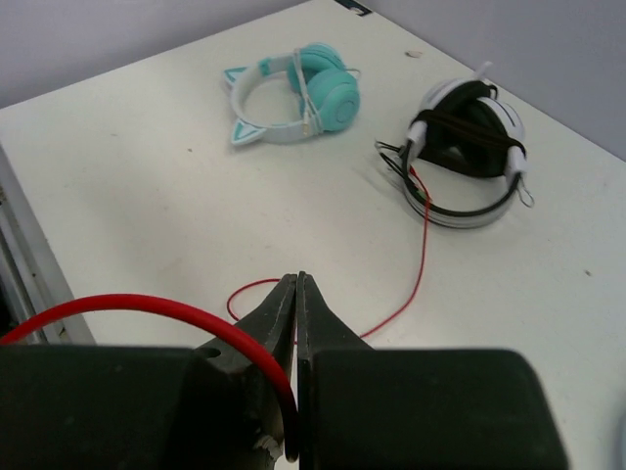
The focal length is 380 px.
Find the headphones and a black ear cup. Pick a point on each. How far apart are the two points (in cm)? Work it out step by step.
Headphones: at (318, 75), depth ≈ 51.5 cm
Black ear cup: at (487, 162), depth ≈ 48.6 cm
Gap across the image ≈ 24.8 cm
Depth gap = 51.5 - 48.6 = 2.9 cm
Distance = √(gap across the image² + depth gap²) = √(24.8² + 2.9²) = 25.0 cm
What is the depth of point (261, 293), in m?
0.42
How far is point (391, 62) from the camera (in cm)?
67.1
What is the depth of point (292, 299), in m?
0.12
